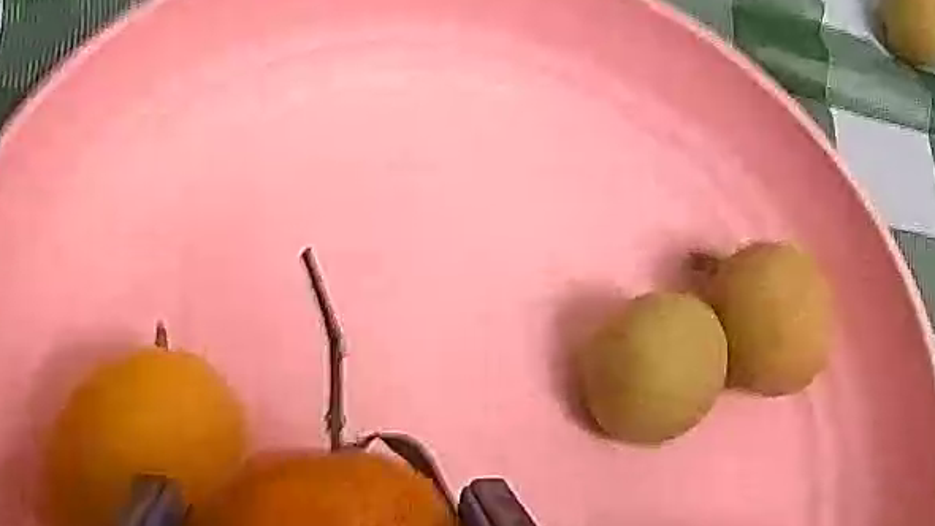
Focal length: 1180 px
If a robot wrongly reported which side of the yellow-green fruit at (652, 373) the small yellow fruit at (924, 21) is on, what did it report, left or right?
left
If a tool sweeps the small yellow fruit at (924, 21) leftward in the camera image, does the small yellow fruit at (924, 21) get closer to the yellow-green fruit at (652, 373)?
yes
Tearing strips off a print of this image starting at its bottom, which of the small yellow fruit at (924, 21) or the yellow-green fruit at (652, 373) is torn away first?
the yellow-green fruit
